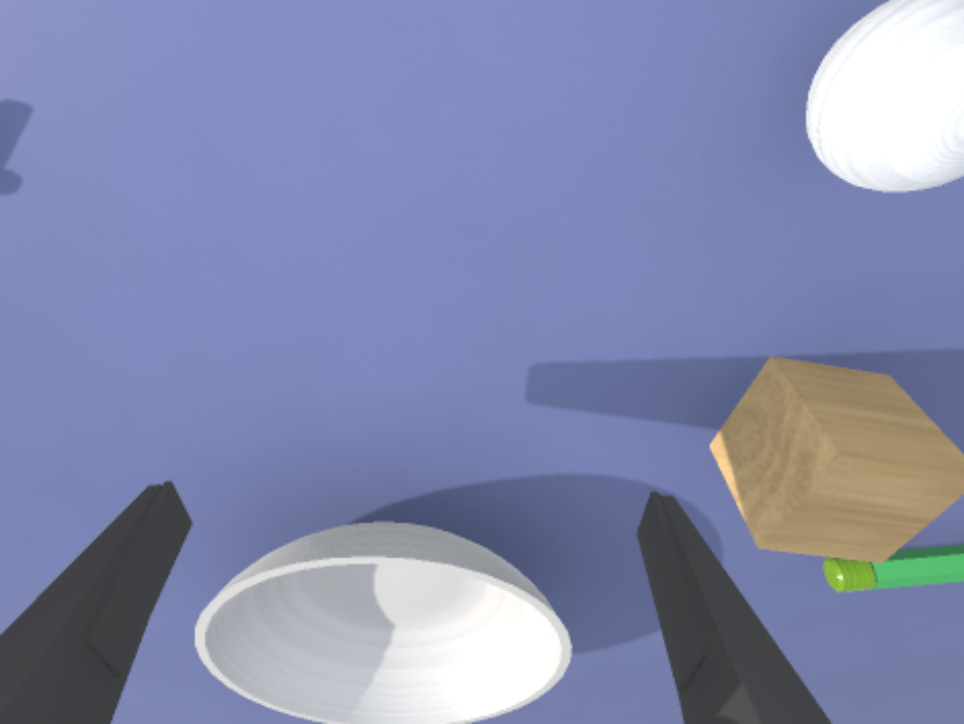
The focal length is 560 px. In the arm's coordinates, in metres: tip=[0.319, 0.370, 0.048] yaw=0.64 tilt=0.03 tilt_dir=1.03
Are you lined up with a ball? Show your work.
Ball: at (924, 87)
Going straight down, the gripper lands at: (421, 370)
Offset right in the picture ≈ 0.070 m
Offset up in the picture ≈ 0.070 m
Picture right, in the arm's axes = (cos(yaw), sin(yaw)) = (cos(0.64), sin(0.64)) = (0.802, 0.597)
Picture up, in the arm's axes = (-sin(yaw), cos(yaw)) = (-0.597, 0.802)
Move = offset right × picture right + offset up × picture up = 0.070 × (0.802, 0.597) + 0.070 × (-0.597, 0.802) = (0.014, 0.098) m
Target = tip + move = (0.319, 0.370) + (0.014, 0.098) = (0.333, 0.468) m
Length of the move = √(0.014² + 0.098²) = 0.099 m
Lined up (within 0.02 m)? 0.099 ≥ 0.02, so no
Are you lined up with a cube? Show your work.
Cube: at (835, 462)
Going straight down, the gripper lands at: (421, 370)
Offset right in the picture ≈ 0.083 m
Offset up in the picture ≈ 0.003 m
Picture right, in the arm's axes = (cos(yaw), sin(yaw)) = (cos(0.64), sin(0.64)) = (0.802, 0.597)
Picture up, in the arm's axes = (-sin(yaw), cos(yaw)) = (-0.597, 0.802)
Move = offset right × picture right + offset up × picture up = 0.083 × (0.802, 0.597) + 0.003 × (-0.597, 0.802) = (0.065, 0.052) m
Target = tip + move = (0.319, 0.370) + (0.065, 0.052) = (0.384, 0.422) m
Length of the move = √(0.065² + 0.052²) = 0.083 m
Lined up (within 0.02 m)? 0.083 ≥ 0.02, so no
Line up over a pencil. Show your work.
Pencil: at (934, 567)
Going straight down, the gripper lands at: (421, 370)
Offset right in the picture ≈ 0.159 m
Offset up in the picture ≈ -0.074 m
Picture right, in the arm's axes = (cos(yaw), sin(yaw)) = (cos(0.64), sin(0.64)) = (0.802, 0.597)
Picture up, in the arm's axes = (-sin(yaw), cos(yaw)) = (-0.597, 0.802)
Move = offset right × picture right + offset up × picture up = 0.159 × (0.802, 0.597) + (-0.074) × (-0.597, 0.802) = (0.172, 0.036) m
Target = tip + move = (0.319, 0.370) + (0.172, 0.036) = (0.491, 0.406) m
Length of the move = √(0.172² + 0.036²) = 0.176 m
Lined up before moving (within 0.02 m)? 0.176 ≥ 0.02, so no
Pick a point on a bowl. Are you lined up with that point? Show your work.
Bowl: at (384, 630)
Going straight down, the gripper lands at: (421, 370)
Offset right in the picture ≈ -0.019 m
Offset up in the picture ≈ -0.121 m
Picture right, in the arm's axes = (cos(yaw), sin(yaw)) = (cos(0.64), sin(0.64)) = (0.802, 0.597)
Picture up, in the arm's axes = (-sin(yaw), cos(yaw)) = (-0.597, 0.802)
Move = offset right × picture right + offset up × picture up = -0.019 × (0.802, 0.597) + (-0.121) × (-0.597, 0.802) = (0.057, -0.108) m
Target = tip + move = (0.319, 0.370) + (0.057, -0.108) = (0.376, 0.262) m
Length of the move = √(0.057² + (-0.108)²) = 0.122 m
Lined up (within 0.02 m)? 0.122 ≥ 0.02, so no
